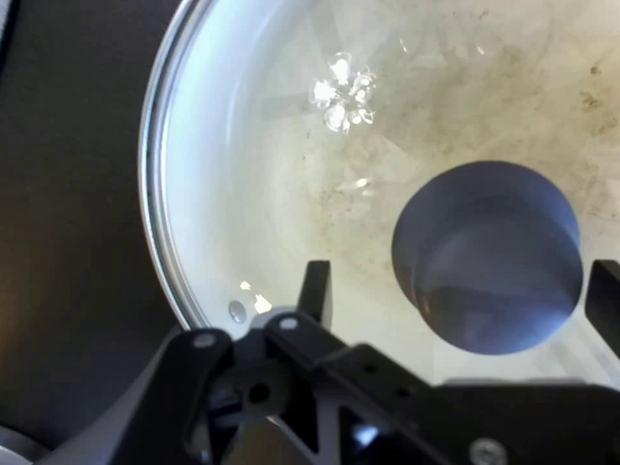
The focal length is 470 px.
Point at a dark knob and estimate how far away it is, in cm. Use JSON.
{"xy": [488, 258], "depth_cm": 14.0}
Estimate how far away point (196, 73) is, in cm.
18.9
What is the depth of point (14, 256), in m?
0.297
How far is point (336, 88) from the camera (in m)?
0.242
